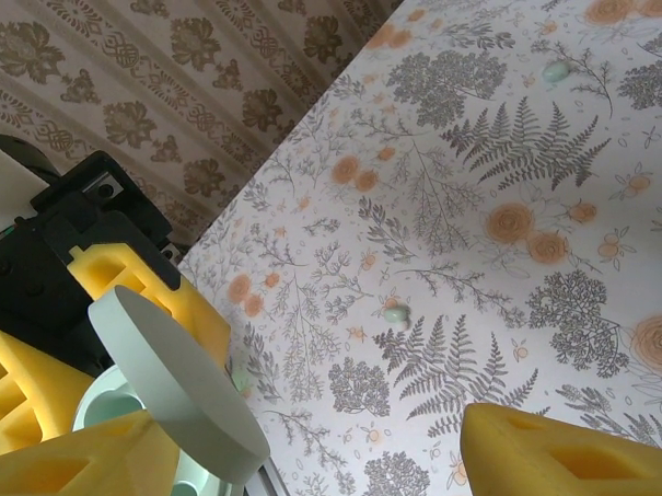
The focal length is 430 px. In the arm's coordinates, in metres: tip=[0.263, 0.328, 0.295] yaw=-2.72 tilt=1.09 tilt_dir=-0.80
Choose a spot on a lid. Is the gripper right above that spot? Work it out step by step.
Lid: pixel (175, 383)
Going straight down, the gripper lands at: (542, 484)
Error right in the picture ≈ -0.013 m
Error up in the picture ≈ 0.005 m
Picture right, in the arm's axes = (cos(yaw), sin(yaw)) = (cos(-2.72), sin(-2.72)) = (-0.912, -0.409)
Picture up, in the arm's axes = (-sin(yaw), cos(yaw)) = (0.409, -0.912)
Move = error right · picture right + error up · picture up = -0.013 · (-0.912, -0.409) + 0.005 · (0.409, -0.912) = (0.014, 0.001) m
New position = tip + move = (0.263, 0.328) + (0.014, 0.001) = (0.277, 0.329) m
Length of the move = √(0.014² + 0.001²) = 0.014 m
Lined up (within 0.02 m)? 0.014 < 0.02, so yes
